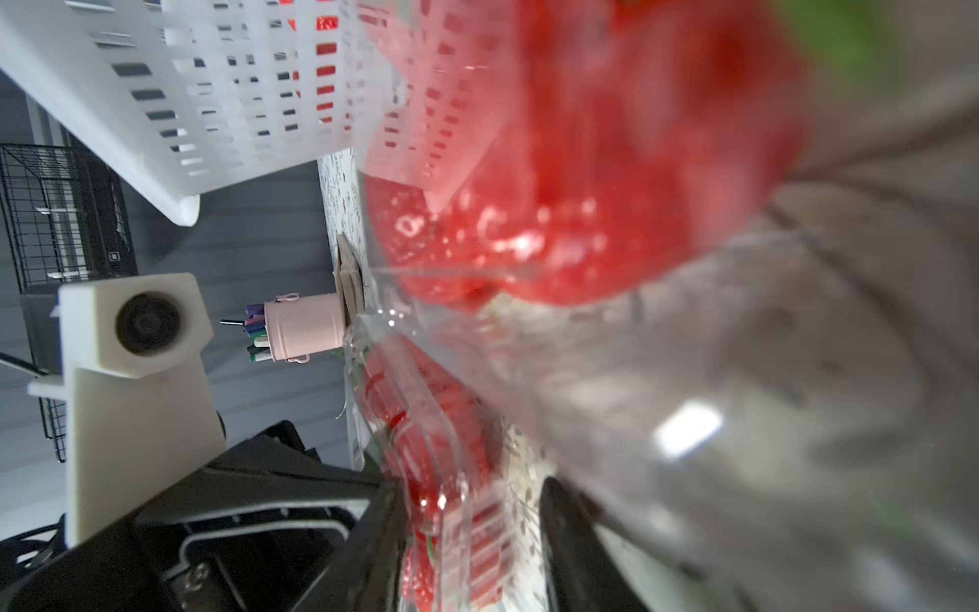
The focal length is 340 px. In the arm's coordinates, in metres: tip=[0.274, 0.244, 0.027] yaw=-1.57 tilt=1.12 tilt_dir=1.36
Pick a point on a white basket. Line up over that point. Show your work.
White basket: pixel (168, 81)
Spot straight below the gripper: (477, 496)
Gap right in the image ≈ -0.082 m
Gap up in the image ≈ 0.107 m
Image right, in the arm's axes = (cos(yaw), sin(yaw)) = (cos(-1.57), sin(-1.57)) = (0.001, -1.000)
Image up, in the arm's axes = (-sin(yaw), cos(yaw)) = (1.000, 0.001)
Move = gap right × image right + gap up × image up = -0.082 × (0.001, -1.000) + 0.107 × (1.000, 0.001) = (0.107, 0.082) m
Target = tip + move = (0.274, 0.244) + (0.107, 0.082) = (0.381, 0.326) m
Length of the move = √(0.107² + 0.082²) = 0.135 m
Lined up before the move (within 0.02 m)? 0.135 ≥ 0.02, so no
